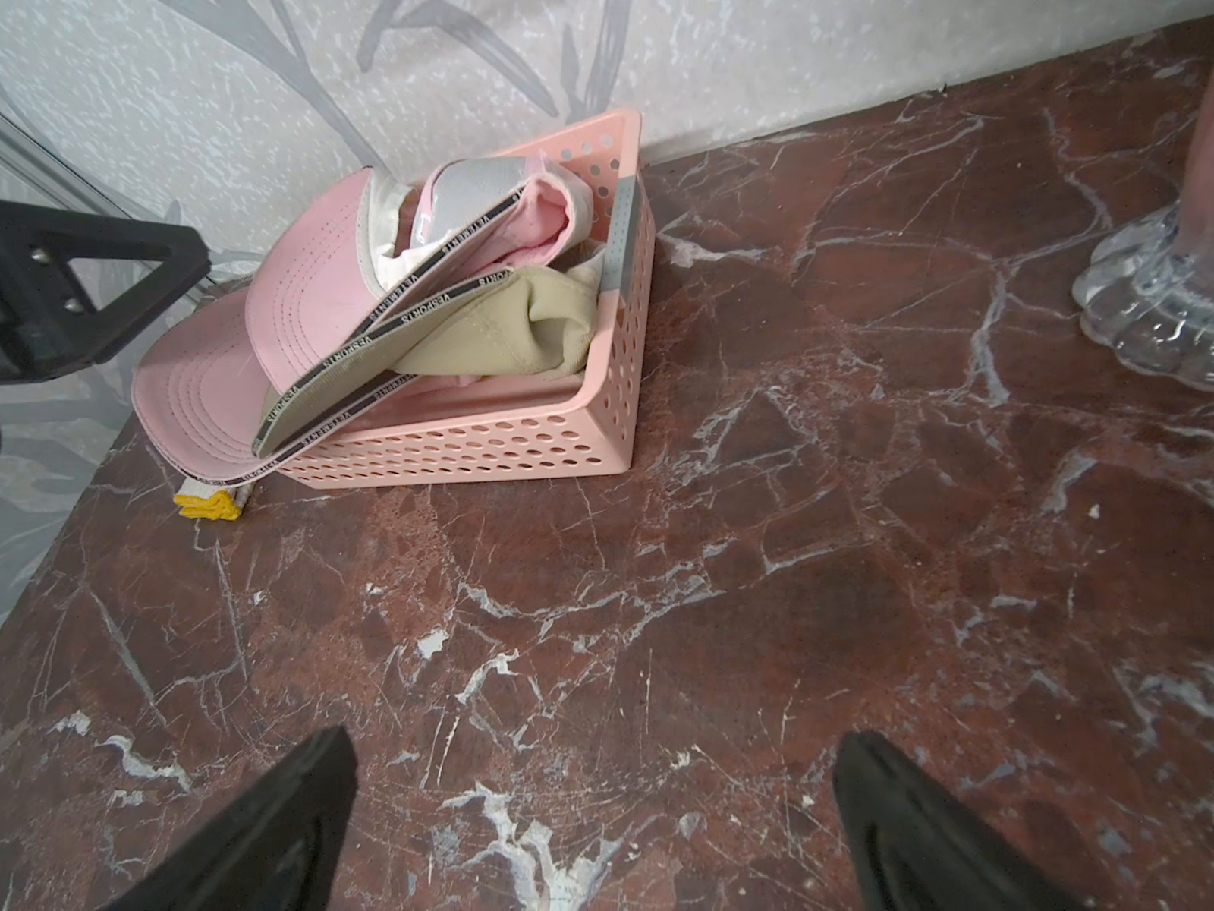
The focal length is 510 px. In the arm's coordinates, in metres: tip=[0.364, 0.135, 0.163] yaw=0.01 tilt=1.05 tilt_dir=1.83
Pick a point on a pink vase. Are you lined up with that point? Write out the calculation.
Pink vase: pixel (1186, 279)
Spot straight below the gripper: (738, 773)
Error right in the image ≈ 0.205 m
Error up in the image ≈ 0.161 m
Image right, in the arm's axes = (cos(yaw), sin(yaw)) = (cos(0.01), sin(0.01)) = (1.000, 0.010)
Image up, in the arm's axes = (-sin(yaw), cos(yaw)) = (-0.010, 1.000)
Move = error right × image right + error up × image up = 0.205 × (1.000, 0.010) + 0.161 × (-0.010, 1.000) = (0.203, 0.163) m
New position = tip + move = (0.364, 0.135) + (0.203, 0.163) = (0.567, 0.298) m
Length of the move = √(0.203² + 0.163²) = 0.260 m
Lined up (within 0.02 m)? 0.260 ≥ 0.02, so no
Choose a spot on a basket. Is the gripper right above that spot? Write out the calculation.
Basket: pixel (503, 428)
Spot straight below the gripper: (738, 773)
Error right in the image ≈ -0.087 m
Error up in the image ≈ 0.141 m
Image right, in the arm's axes = (cos(yaw), sin(yaw)) = (cos(0.01), sin(0.01)) = (1.000, 0.010)
Image up, in the arm's axes = (-sin(yaw), cos(yaw)) = (-0.010, 1.000)
Move = error right × image right + error up × image up = -0.087 × (1.000, 0.010) + 0.141 × (-0.010, 1.000) = (-0.088, 0.140) m
New position = tip + move = (0.364, 0.135) + (-0.088, 0.140) = (0.276, 0.275) m
Length of the move = √((-0.088)² + 0.140²) = 0.165 m
Lined up (within 0.02 m)? 0.165 ≥ 0.02, so no
